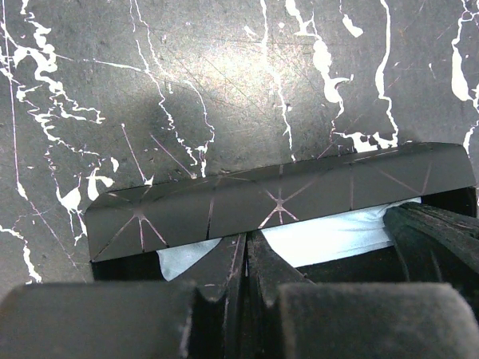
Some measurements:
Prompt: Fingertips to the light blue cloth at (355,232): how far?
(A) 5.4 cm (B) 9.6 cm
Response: (A) 5.4 cm

